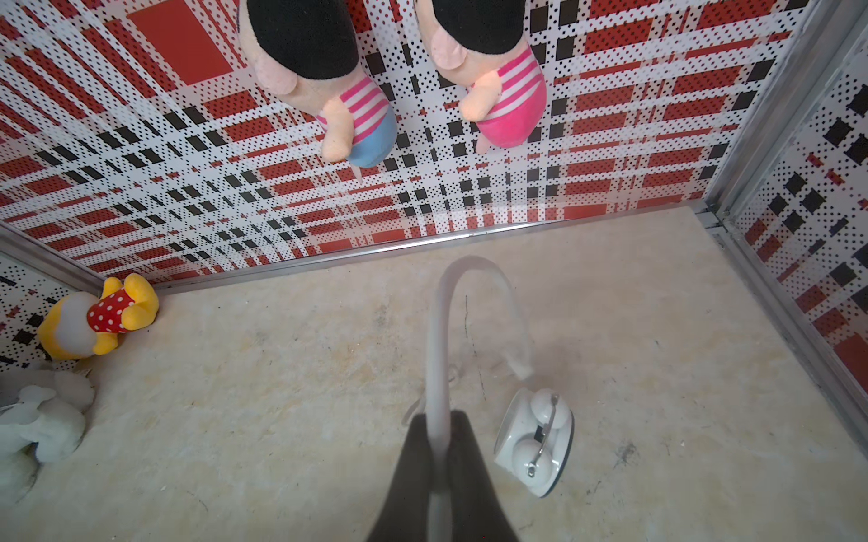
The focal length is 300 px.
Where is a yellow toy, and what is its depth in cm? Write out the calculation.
Pixel: (82, 324)
Edge pixels: (87, 292), (111, 350)
Apparent size = √((111 − 87)² + (350 − 292)²) = 63 px
Actual size ≈ 11.6 cm
Distance from the camera = focal length × actual size / apparent size = 300 × 11.6 / 63 = 55.2 cm
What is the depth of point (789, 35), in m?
0.337
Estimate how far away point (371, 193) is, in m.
0.532
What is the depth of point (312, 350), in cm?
48.3
